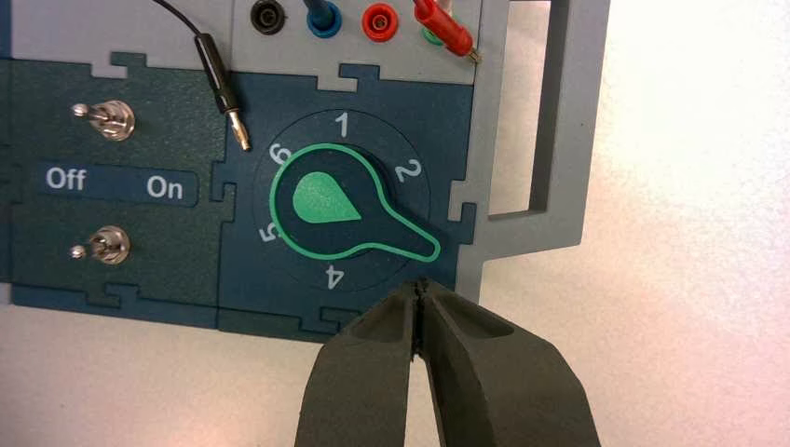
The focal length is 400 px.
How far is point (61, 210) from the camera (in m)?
0.174
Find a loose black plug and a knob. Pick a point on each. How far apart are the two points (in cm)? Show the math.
Loose black plug: at (228, 112), depth ~ 15.7 cm
Knob: at (346, 209), depth ~ 14.1 cm
Offset in the image plane ~ 6.3 cm
Depth offset = 15.7 - 14.1 = 1.6 cm
Total distance = sqrt(offset in the image plane**2 + depth offset**2) = sqrt(6.3**2 + 1.6**2) = 6.5 cm
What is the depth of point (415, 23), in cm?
15.5
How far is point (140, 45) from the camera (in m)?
0.166
